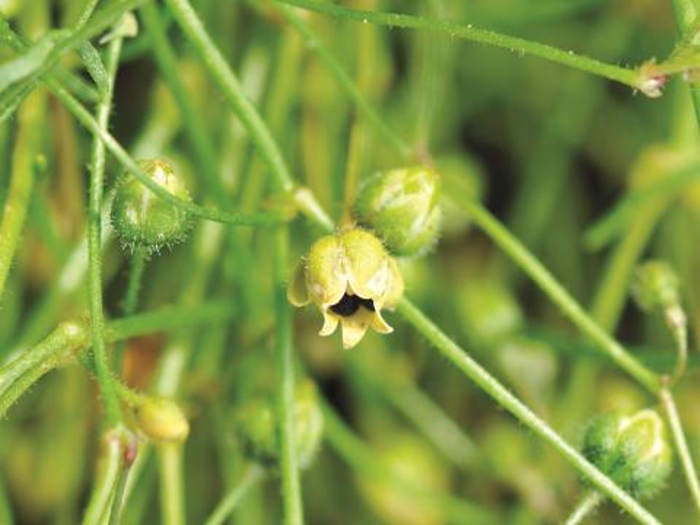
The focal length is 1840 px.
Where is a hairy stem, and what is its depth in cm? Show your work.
Location: (96, 245)
Edges: (108, 426), (117, 38)
Span in pixels = sqrt((117 - 108)**2 + (426 - 38)**2) = 388 px
Physical span ~ 1.7 cm
Depth = focal length * physical span / span in pixels = 1840 * 1.7 / 388 = 8.1 cm
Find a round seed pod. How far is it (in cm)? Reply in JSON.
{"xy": [150, 209], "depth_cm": 8.3}
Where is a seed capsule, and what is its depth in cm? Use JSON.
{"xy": [349, 283], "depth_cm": 8.3}
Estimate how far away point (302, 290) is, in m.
0.085
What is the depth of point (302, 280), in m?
0.085
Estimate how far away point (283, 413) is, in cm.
8.9
